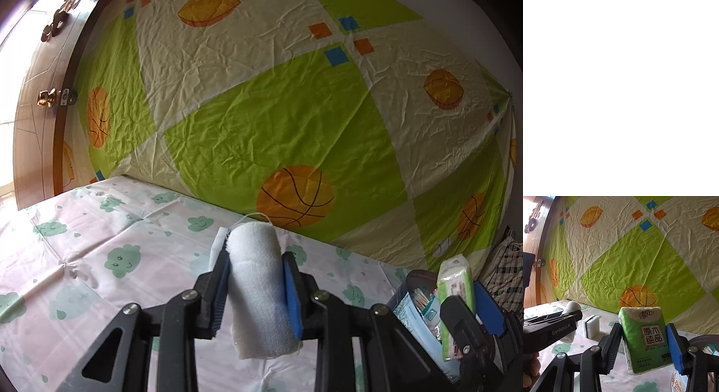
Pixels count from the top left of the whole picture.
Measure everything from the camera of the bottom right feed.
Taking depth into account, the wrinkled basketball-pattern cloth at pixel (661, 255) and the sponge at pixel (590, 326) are 0.319 meters apart.
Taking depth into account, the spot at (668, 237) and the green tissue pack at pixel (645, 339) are 0.374 meters apart.
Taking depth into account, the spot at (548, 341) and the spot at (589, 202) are 0.677 meters apart.
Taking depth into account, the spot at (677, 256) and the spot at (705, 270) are 0.108 meters apart.
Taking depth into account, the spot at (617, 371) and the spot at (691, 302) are 0.329 meters apart.
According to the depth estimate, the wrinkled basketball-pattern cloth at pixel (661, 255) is 0.373 meters from the camera.
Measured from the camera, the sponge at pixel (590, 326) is 0.316 meters away.
